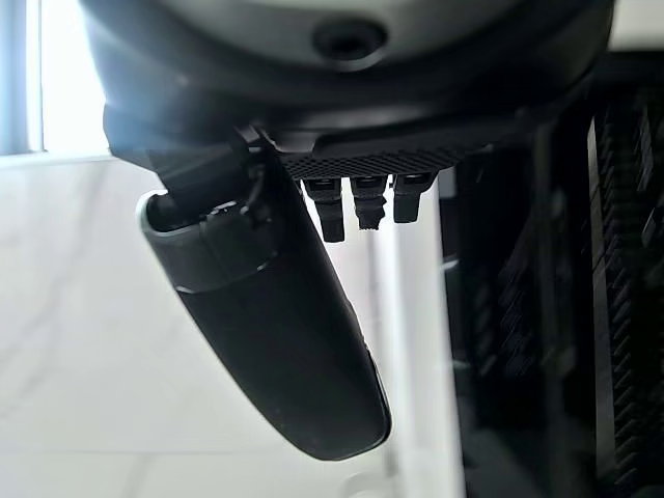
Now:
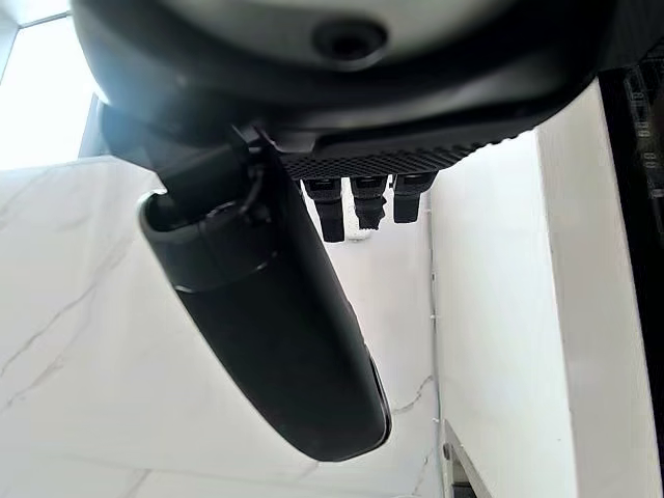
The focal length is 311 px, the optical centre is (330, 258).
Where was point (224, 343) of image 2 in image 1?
on the gripper
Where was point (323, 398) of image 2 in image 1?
on the gripper
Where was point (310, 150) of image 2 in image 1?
on the gripper
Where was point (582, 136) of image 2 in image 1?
[449, 374]
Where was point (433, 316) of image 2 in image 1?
[376, 334]
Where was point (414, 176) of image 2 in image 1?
on the gripper
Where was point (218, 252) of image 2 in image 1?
on the gripper
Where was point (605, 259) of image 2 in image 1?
[452, 460]
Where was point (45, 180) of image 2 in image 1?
out of view
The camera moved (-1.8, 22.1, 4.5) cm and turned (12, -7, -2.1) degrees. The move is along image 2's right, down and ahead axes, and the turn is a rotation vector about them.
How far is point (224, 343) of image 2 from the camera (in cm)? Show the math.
Same point in image 1: it moves with the camera, so can't triangulate
Estimated depth ~ 6.4 cm
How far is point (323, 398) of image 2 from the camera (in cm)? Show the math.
Same point in image 1: it moves with the camera, so can't triangulate
Estimated depth ~ 7.6 cm
